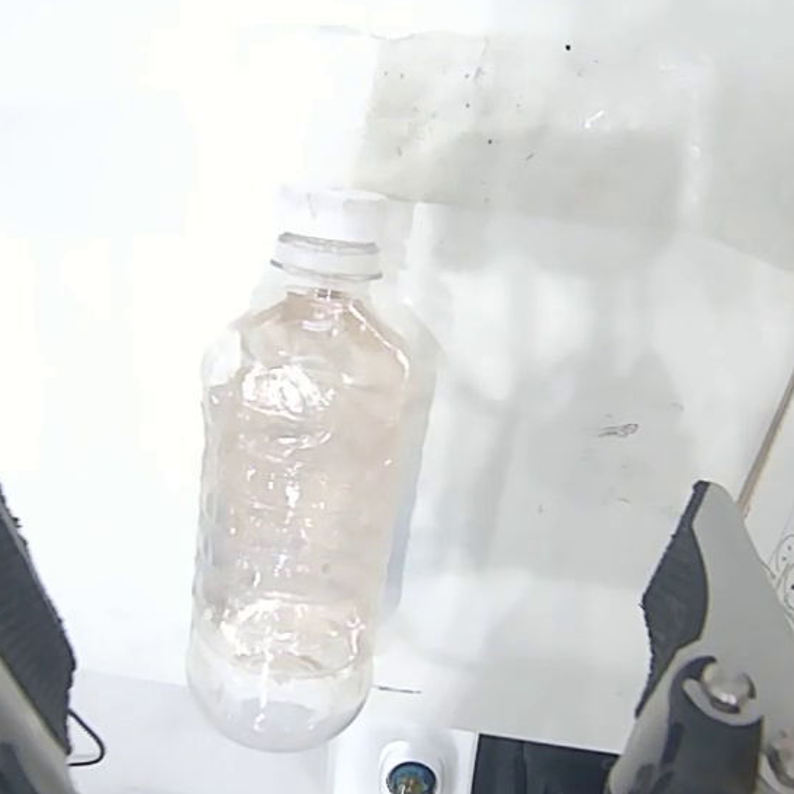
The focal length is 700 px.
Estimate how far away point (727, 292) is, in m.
0.213
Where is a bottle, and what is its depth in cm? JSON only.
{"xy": [311, 381], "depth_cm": 18.7}
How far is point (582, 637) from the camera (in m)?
0.274
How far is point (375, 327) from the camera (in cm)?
19.4
